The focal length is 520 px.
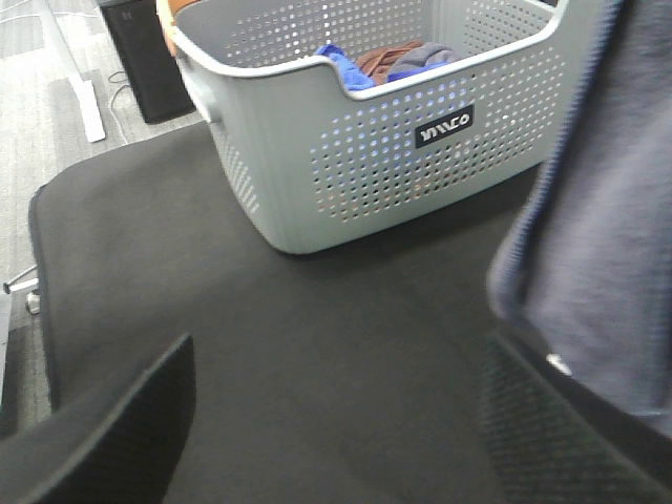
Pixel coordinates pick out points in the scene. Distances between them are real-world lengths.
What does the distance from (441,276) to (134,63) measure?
189.3 centimetres

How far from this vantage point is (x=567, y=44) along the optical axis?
17.65 inches

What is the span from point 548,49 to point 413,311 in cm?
24.5

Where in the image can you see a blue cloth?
(342, 59)

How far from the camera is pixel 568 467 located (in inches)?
3.19

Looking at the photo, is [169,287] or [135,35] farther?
[135,35]

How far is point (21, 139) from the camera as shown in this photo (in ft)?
7.313

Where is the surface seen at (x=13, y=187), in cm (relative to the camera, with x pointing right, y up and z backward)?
(-119.8, 17.2, -196.9)

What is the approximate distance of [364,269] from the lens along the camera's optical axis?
1.541ft

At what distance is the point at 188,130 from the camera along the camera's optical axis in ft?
2.256

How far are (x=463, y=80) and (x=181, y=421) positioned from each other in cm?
37.8

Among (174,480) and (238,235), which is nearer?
(174,480)

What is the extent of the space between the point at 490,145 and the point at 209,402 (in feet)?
1.074

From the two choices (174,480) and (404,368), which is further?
(404,368)

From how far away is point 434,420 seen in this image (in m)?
0.360

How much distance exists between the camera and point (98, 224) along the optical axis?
0.564 metres

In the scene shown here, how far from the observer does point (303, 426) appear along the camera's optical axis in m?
0.367

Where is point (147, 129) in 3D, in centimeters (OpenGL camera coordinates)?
(-77.2, 42.6, -216.3)

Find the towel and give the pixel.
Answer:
[609, 209]
